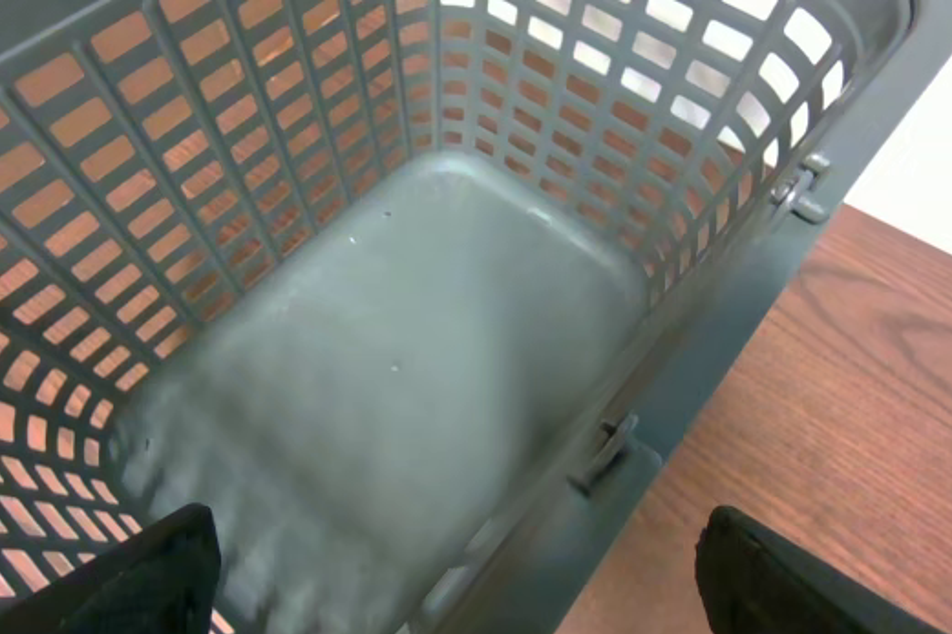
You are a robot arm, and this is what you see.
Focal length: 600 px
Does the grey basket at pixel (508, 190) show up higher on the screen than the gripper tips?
Yes.
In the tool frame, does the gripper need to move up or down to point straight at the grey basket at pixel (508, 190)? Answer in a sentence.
The gripper should go down.
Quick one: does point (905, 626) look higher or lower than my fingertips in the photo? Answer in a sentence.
Point (905, 626) is lower in the photo.
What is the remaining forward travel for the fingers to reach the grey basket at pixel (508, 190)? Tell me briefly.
Something like 42.0 centimetres.
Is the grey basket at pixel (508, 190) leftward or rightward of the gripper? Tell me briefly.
My answer: right.
